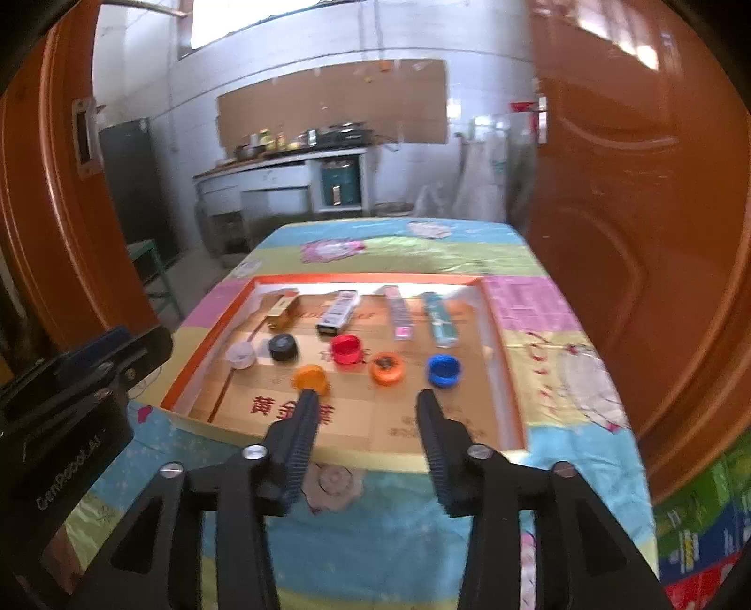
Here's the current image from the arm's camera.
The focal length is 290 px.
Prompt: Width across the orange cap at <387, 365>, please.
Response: 3.0 centimetres

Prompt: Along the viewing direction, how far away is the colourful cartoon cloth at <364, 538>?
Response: 15.0 centimetres

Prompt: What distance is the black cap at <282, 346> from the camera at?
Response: 27.6 centimetres

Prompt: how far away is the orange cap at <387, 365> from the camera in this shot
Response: 25.0 centimetres

